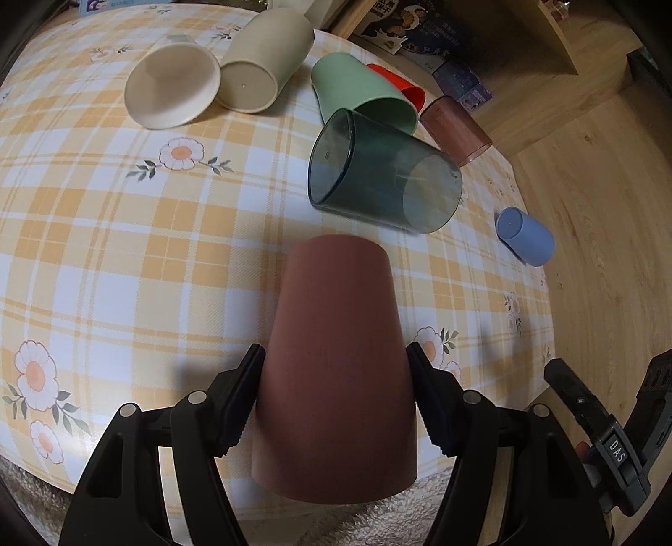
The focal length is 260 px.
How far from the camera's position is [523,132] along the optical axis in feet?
1.444

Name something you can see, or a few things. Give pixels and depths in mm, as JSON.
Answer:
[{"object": "brown cup", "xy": [336, 370], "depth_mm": 80}]

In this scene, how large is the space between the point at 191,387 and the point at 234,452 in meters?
0.041

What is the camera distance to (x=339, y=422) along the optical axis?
0.223 feet

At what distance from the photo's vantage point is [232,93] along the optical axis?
14.3 cm

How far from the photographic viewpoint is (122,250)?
0.337 feet

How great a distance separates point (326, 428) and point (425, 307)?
0.500 ft

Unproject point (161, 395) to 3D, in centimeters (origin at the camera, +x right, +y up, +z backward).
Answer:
(-8.4, -5.7, -9.5)

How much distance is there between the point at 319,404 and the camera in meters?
0.072

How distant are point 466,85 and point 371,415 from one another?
2.410 feet

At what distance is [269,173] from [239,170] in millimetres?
21

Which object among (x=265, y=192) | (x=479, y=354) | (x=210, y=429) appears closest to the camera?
(x=210, y=429)

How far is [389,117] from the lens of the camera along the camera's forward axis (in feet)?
0.597

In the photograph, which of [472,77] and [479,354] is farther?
[472,77]

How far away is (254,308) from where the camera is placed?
13.3 cm

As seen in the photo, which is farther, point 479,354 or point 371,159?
point 479,354

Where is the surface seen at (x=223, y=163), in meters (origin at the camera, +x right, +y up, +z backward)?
(-0.072, 0.076, -0.145)

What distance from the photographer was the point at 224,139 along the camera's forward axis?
150mm
